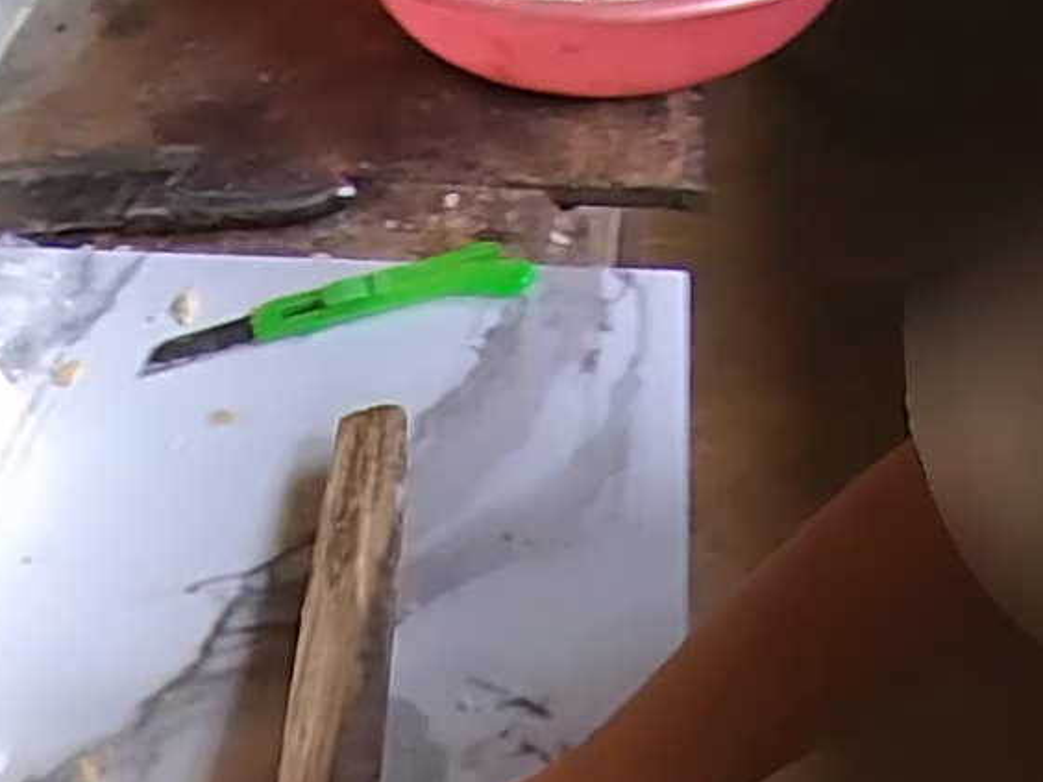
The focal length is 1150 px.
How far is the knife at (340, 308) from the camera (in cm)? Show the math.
Edge pixels: (150, 351), (536, 269)
Actual size across the view ≈ 20.0 cm
Size in pixels = sqrt((536 - 150)^2 + (351 - 269)^2) = 395 px
Depth = focal length * actual size / size in pixels = 1150 * 20.0 / 395 = 58.2 cm
